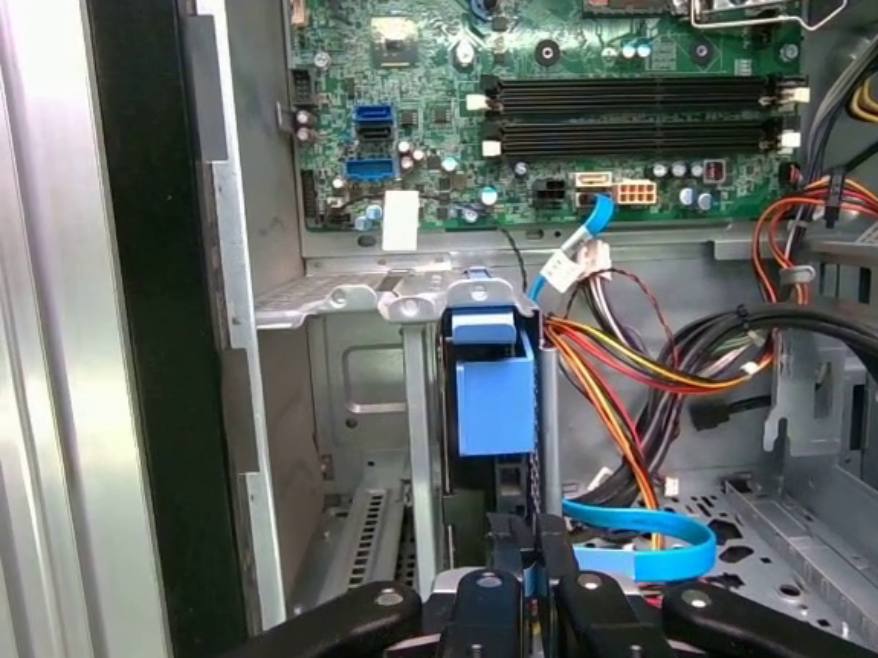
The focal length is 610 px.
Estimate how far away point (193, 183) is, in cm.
13.5
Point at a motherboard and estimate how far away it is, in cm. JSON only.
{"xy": [513, 78], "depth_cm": 28.5}
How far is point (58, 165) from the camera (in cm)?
29.5
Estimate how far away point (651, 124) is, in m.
0.287
